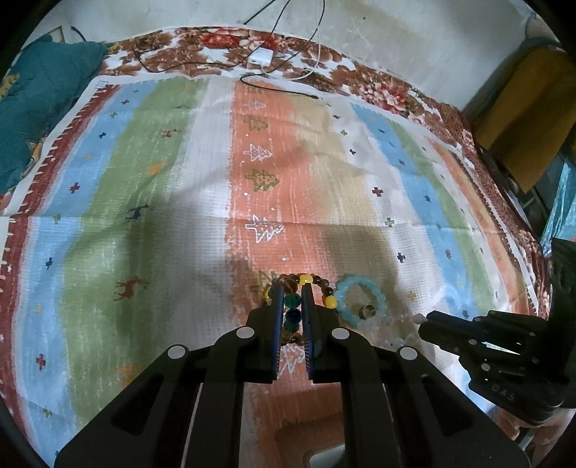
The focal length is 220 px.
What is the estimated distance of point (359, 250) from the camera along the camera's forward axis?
0.273m

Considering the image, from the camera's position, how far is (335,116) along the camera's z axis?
446 millimetres

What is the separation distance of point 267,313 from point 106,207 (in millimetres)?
239

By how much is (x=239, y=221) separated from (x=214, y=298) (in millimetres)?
90

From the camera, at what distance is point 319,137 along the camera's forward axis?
0.382 meters

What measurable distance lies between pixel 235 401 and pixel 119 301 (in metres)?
0.179

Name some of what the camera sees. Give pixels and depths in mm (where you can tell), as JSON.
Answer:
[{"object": "floral blanket", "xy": [378, 86], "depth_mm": 647}, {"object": "white charger", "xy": [260, 58], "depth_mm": 503}, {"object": "teal pillow", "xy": [39, 97]}]

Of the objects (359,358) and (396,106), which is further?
(396,106)

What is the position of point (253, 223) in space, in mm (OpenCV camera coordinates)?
(-43, -16, 245)

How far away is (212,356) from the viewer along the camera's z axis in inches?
2.55

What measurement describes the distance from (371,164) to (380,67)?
29.14 inches

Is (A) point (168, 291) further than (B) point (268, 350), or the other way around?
(A) point (168, 291)

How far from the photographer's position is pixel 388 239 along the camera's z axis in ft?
0.976

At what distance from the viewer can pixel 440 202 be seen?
41.1cm

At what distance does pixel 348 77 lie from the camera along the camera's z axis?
0.602 metres

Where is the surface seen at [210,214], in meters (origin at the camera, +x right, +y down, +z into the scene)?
(-0.089, -0.025, 0.230)

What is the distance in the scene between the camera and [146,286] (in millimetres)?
172

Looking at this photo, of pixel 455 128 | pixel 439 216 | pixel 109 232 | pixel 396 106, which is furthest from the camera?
pixel 455 128
